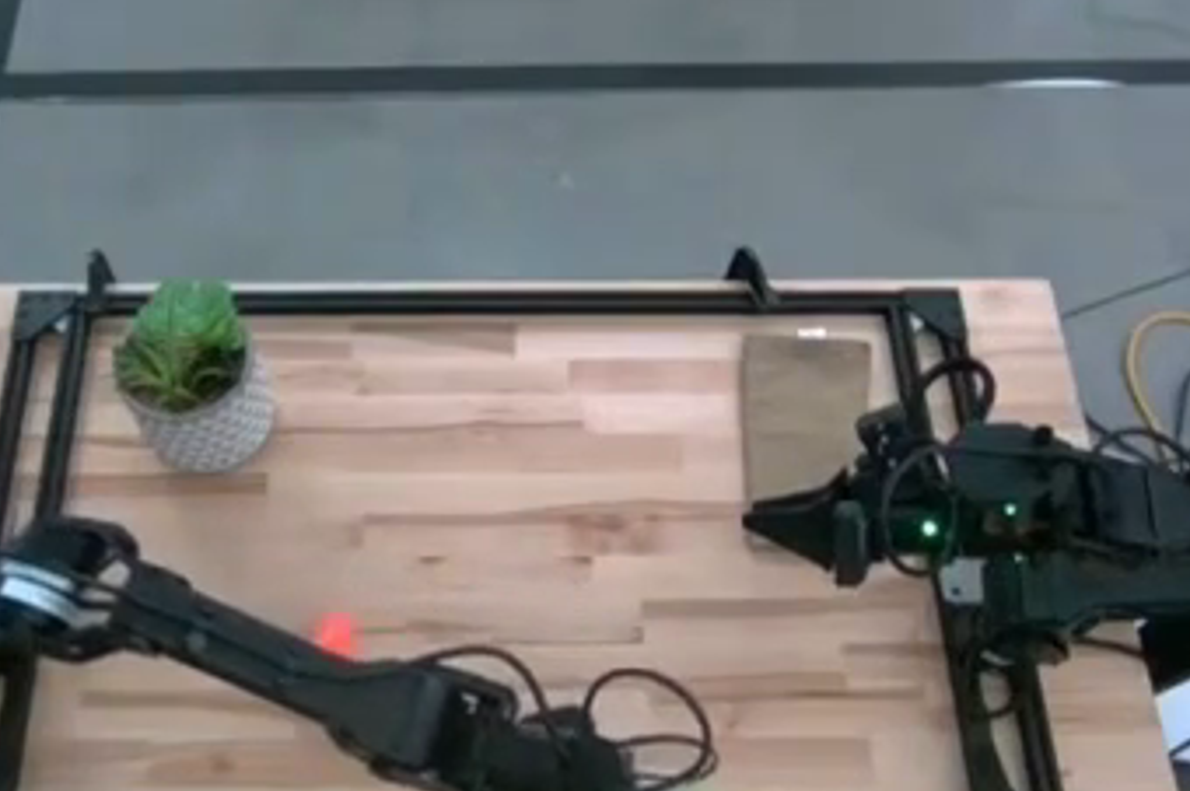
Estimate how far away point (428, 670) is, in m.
0.74
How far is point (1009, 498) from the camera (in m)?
0.71
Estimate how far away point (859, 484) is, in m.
0.87
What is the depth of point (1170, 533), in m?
0.74
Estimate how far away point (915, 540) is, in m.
0.80
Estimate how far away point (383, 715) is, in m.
0.71
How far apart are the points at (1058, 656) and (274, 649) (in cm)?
65.7
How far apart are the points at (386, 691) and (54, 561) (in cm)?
22.7
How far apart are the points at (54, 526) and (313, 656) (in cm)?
19.1
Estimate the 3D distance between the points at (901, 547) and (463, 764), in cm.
35.8
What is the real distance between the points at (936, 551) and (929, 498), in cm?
3.9
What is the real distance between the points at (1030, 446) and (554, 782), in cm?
37.3
